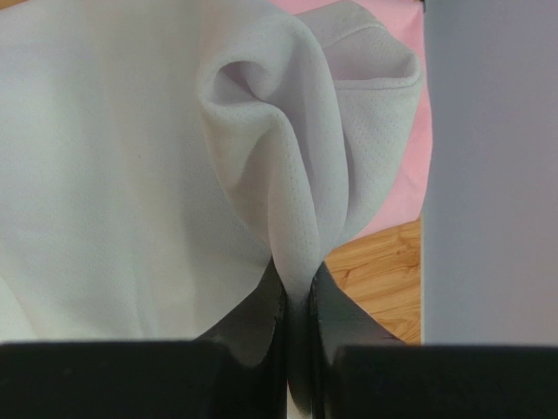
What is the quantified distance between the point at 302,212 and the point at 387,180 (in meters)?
0.036

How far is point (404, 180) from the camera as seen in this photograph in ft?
1.156

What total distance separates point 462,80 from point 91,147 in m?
0.374

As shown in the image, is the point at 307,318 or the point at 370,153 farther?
the point at 370,153

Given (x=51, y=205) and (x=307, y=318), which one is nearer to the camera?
(x=307, y=318)

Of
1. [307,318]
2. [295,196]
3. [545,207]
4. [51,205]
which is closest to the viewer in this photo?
[307,318]

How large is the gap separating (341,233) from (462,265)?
1.234 ft

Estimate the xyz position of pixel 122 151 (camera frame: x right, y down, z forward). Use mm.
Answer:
(-77, -28, 219)

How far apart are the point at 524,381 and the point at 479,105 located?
45.3 cm

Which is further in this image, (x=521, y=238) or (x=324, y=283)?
(x=521, y=238)

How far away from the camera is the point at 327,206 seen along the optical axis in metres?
0.122

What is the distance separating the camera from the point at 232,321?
8.7 cm

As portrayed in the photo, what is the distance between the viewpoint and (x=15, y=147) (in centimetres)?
20.3

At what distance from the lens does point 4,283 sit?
20.6cm

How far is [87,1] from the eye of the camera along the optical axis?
21.4 centimetres

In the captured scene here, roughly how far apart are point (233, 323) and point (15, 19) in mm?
194

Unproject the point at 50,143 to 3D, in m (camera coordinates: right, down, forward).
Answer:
(-0.107, -0.031, 0.209)

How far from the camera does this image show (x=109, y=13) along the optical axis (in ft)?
0.702

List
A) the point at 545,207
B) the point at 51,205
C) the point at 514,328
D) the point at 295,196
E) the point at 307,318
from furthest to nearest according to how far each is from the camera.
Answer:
1. the point at 514,328
2. the point at 545,207
3. the point at 51,205
4. the point at 295,196
5. the point at 307,318

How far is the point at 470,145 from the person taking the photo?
1.437 feet

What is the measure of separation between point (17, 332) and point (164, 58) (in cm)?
14.6

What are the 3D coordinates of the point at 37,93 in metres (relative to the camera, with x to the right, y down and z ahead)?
(-0.111, -0.054, 0.205)

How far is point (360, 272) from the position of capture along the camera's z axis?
0.374 m
